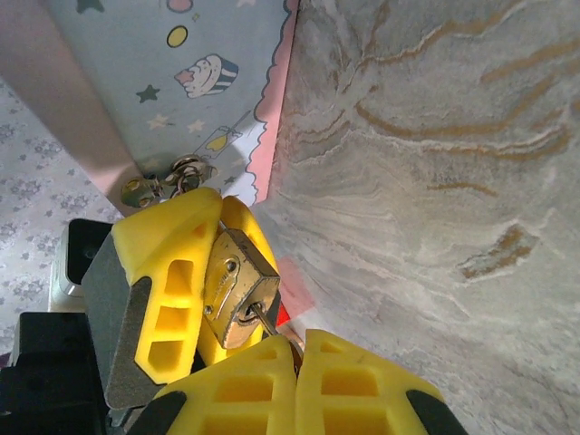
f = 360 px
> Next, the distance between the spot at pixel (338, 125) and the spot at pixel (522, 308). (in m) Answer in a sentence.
The spot at pixel (338, 125) and the spot at pixel (522, 308) are 0.067 m apart.
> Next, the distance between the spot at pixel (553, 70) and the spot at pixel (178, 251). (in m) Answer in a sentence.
The spot at pixel (553, 70) and the spot at pixel (178, 251) are 0.100 m apart.
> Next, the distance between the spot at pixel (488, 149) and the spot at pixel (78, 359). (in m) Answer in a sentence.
The spot at pixel (488, 149) and the spot at pixel (78, 359) are 0.150 m apart.
